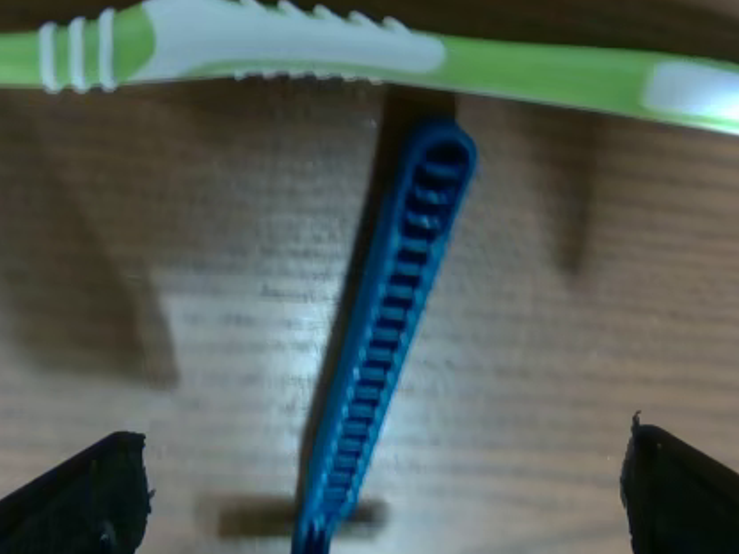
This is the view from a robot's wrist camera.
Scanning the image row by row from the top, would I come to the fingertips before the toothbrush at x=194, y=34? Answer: No.
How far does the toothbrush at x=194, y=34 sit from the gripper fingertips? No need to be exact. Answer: 7 cm in a straight line.
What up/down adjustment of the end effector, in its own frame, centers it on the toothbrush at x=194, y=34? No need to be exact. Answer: It's 7 cm up in the gripper's frame.
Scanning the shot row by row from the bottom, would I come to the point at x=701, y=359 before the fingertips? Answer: No.
